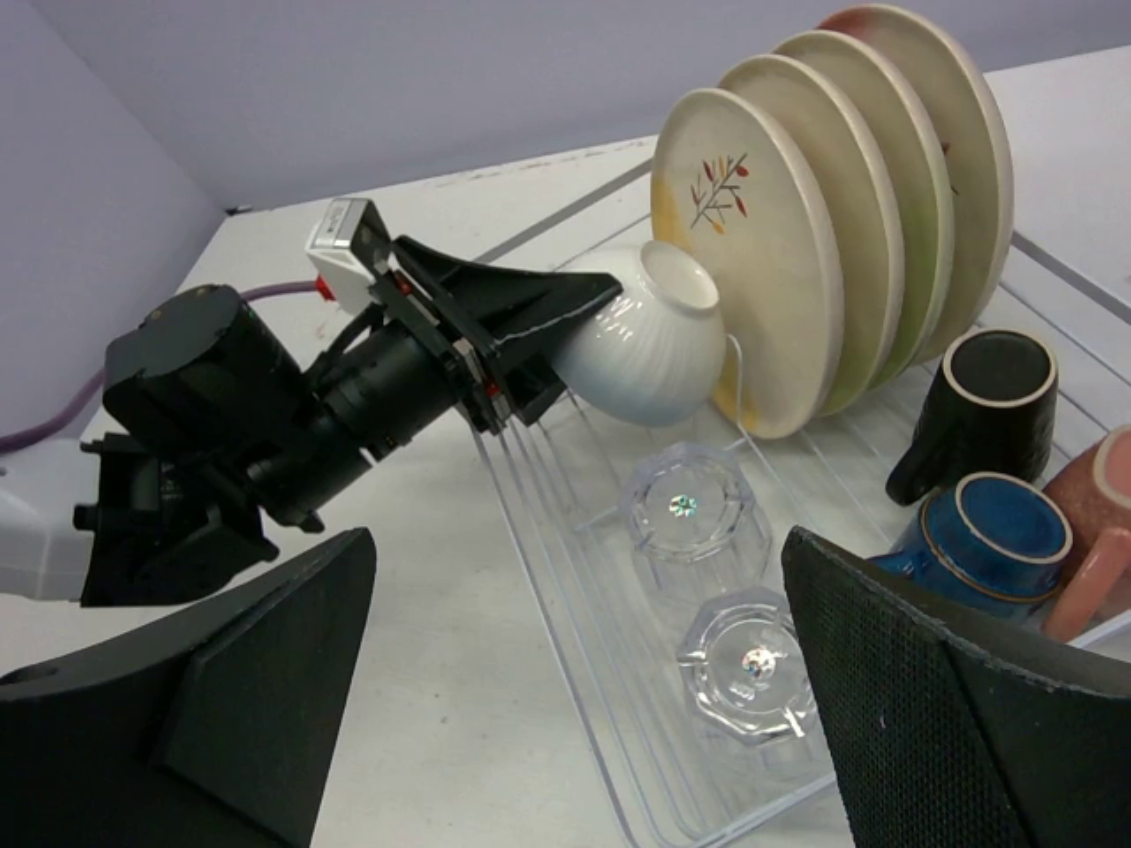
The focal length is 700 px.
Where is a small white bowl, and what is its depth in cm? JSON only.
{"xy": [645, 361], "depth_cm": 37.0}
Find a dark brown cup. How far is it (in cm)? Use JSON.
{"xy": [986, 416], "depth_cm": 33.3}
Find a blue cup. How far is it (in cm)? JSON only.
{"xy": [986, 543], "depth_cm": 29.4}
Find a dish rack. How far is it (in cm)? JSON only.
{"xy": [559, 472], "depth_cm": 52.1}
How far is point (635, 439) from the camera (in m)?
0.51
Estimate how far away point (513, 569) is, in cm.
49.0
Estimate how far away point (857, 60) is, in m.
0.34
